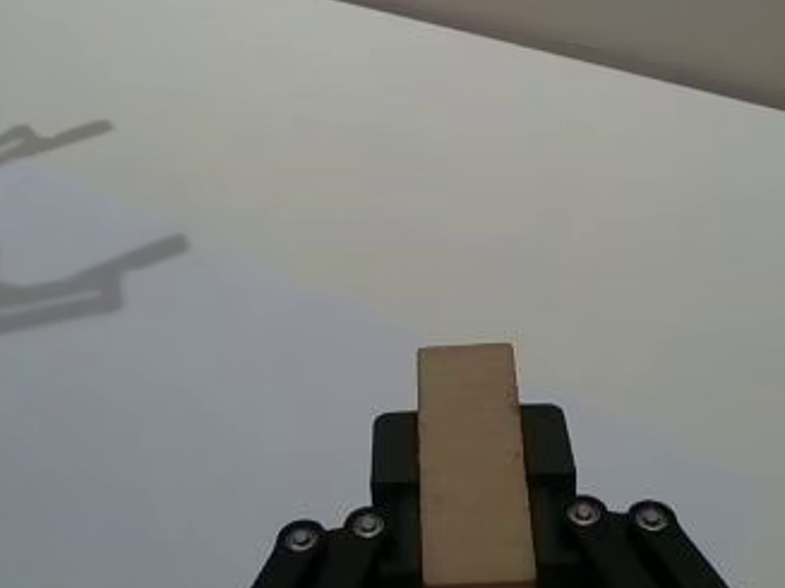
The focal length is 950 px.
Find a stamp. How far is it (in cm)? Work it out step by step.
Pixel: (471, 486)
Edge pixels: (421, 488), (527, 484)
Apparent span = √((527 - 421)² + (488 - 484)²) = 106 px
Physical span ≈ 1.7 cm
Distance = focal length · physical span / apparent span = 950 · 1.7 / 106 = 15.2 cm
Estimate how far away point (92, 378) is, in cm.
28.8
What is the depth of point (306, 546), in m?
0.141
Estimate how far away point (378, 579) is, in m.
0.140
